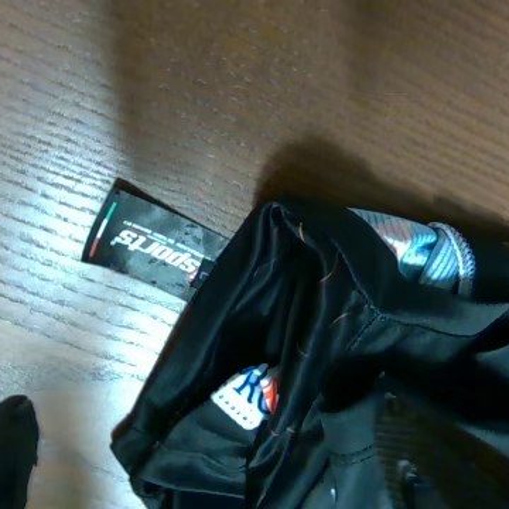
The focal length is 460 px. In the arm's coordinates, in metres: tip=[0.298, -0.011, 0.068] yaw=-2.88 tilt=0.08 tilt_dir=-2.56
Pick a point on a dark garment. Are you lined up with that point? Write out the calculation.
Dark garment: pixel (506, 348)
Going straight down, the gripper lands at: (189, 254)
Offset right in the image ≈ 0.118 m
Offset up in the image ≈ -0.031 m
Image right, in the arm's axes = (cos(yaw), sin(yaw)) = (cos(-2.88), sin(-2.88)) = (-0.966, -0.259)
Image up, in the arm's axes = (-sin(yaw), cos(yaw)) = (0.259, -0.966)
Move = offset right × image right + offset up × image up = 0.118 × (-0.966, -0.259) + (-0.031) × (0.259, -0.966) = (-0.122, -0.001) m
New position = tip + move = (0.298, -0.011) + (-0.122, -0.001) = (0.176, -0.012) m
Distance to move = √((-0.122)² + (-0.001)²) = 0.122 m
Lined up (within 0.02 m)? 0.122 ≥ 0.02, so no
